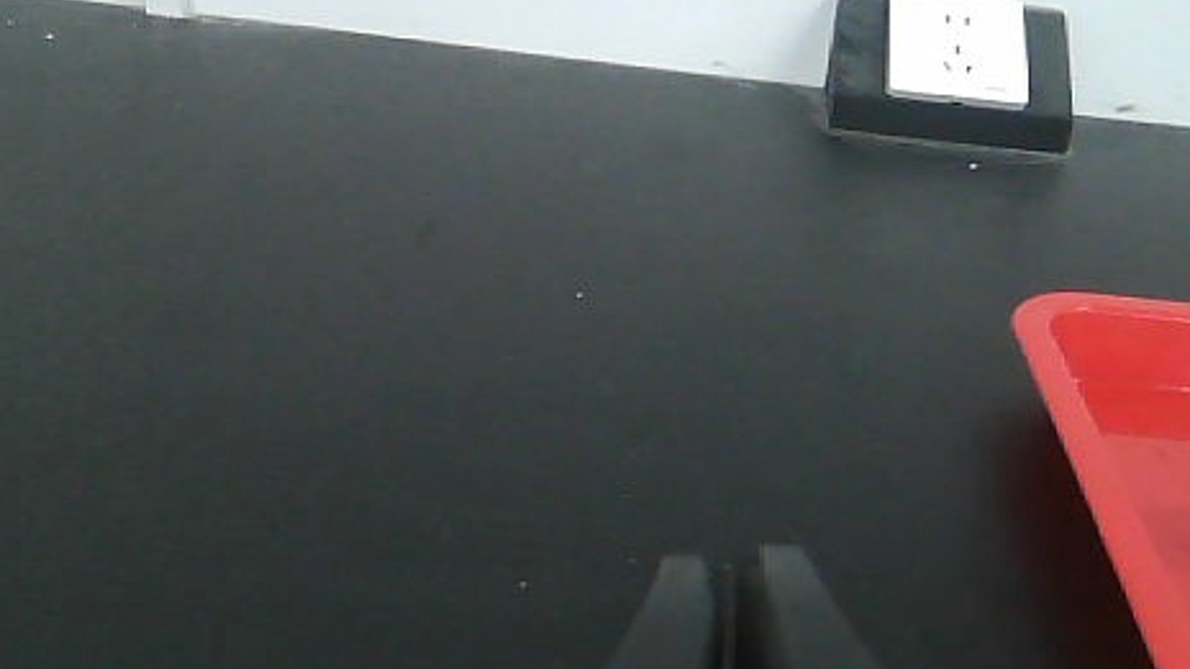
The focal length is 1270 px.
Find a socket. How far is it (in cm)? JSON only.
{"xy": [955, 42], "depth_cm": 78.2}
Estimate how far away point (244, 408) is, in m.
0.433
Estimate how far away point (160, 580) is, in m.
0.353
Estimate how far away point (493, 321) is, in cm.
50.6
